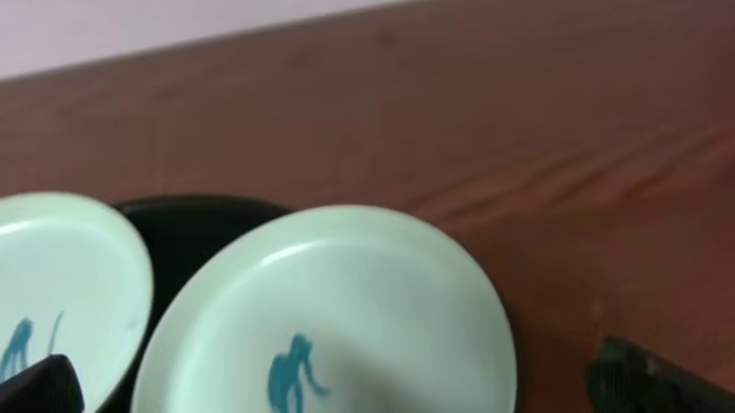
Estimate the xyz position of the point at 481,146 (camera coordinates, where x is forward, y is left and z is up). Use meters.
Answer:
(0.402, -0.085, 0.046)

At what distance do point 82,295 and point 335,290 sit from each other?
0.509 ft

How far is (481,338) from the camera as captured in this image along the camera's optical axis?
26.1 cm

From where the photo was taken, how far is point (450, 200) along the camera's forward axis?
1.193 ft

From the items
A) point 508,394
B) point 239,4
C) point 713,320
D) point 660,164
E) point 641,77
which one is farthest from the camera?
point 239,4

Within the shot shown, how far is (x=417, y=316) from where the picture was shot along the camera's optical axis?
27.9cm

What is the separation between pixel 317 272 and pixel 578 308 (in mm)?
146

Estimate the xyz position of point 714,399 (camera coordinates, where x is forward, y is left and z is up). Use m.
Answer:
(0.073, -0.046, -0.026)

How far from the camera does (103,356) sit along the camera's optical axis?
27.7 centimetres

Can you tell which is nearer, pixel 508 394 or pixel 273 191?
pixel 508 394

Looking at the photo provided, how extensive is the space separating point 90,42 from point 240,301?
0.408 m

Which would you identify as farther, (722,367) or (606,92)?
(606,92)

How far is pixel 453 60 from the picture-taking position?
0.497 m

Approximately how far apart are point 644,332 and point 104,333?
0.965 ft

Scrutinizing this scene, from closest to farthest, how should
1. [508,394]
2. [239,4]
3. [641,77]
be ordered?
[508,394] → [641,77] → [239,4]

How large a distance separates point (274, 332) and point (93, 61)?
43.7cm

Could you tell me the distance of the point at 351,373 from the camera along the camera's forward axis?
10.49 inches

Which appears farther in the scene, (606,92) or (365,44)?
(365,44)

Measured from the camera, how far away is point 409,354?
268 millimetres

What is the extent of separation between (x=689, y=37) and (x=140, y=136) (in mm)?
501

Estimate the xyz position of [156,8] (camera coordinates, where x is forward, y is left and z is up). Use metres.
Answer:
(0.528, 0.224, 0.210)

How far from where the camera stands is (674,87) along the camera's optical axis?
43.7 cm

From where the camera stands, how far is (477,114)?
1.415 ft
